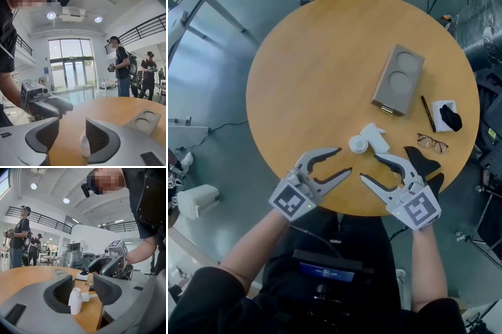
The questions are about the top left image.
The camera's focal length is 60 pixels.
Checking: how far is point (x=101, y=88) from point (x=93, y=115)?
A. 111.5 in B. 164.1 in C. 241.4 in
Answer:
C.
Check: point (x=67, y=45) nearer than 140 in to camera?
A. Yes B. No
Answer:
B.
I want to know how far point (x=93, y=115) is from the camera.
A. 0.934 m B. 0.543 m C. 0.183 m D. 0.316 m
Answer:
B.
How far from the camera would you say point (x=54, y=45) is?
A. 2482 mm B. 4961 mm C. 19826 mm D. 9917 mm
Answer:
B.
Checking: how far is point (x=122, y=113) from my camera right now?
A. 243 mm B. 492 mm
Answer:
B.
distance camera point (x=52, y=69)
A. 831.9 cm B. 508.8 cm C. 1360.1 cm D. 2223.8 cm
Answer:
B.
